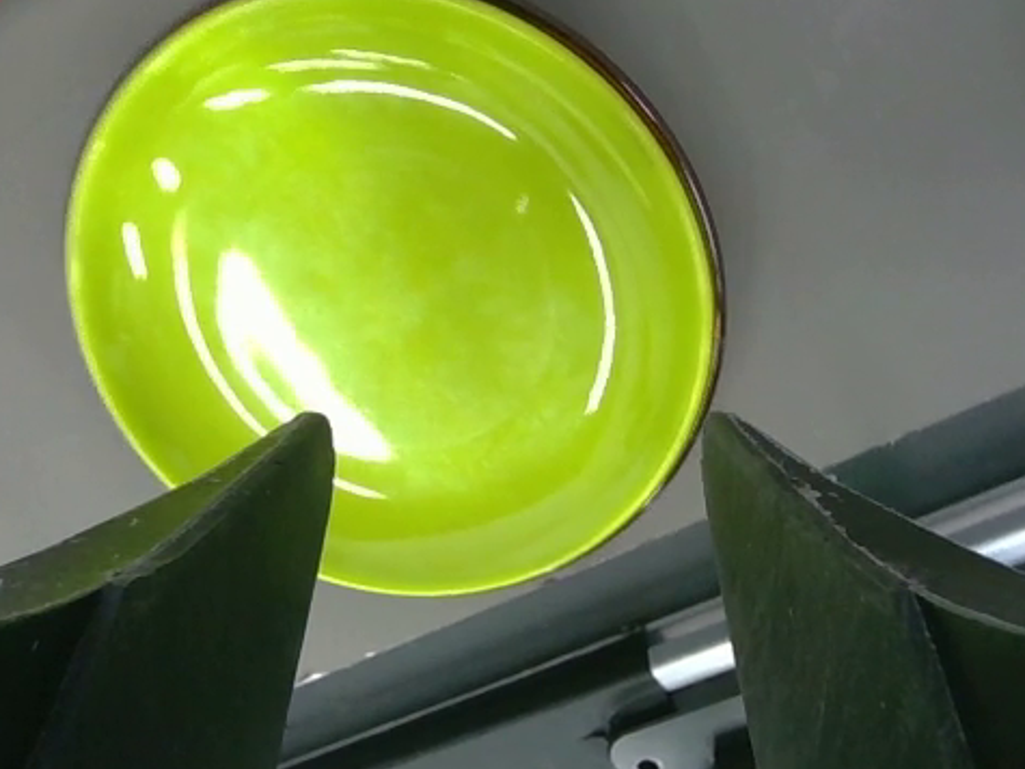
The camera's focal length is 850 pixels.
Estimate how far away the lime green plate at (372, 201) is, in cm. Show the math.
Physical span ~ 14.9 cm
Edge pixels: (110, 104), (686, 450)
Apparent span = sqrt((686 - 110)**2 + (450 - 104)**2) = 672 px
Depth = focal length * physical span / apparent span = 850 * 14.9 / 672 = 18.8 cm
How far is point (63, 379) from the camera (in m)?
0.241
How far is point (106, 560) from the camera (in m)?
0.083
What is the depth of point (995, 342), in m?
0.207
